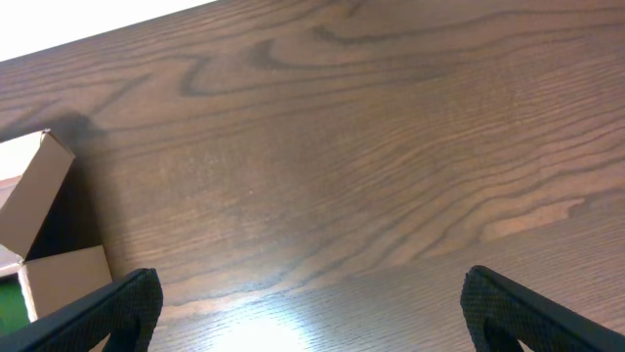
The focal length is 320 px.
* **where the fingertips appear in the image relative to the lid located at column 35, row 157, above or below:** below
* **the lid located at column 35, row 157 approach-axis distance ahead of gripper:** 21.3 centimetres
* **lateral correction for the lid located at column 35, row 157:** left
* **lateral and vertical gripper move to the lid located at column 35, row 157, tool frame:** left 27.0 centimetres / down 4.2 centimetres
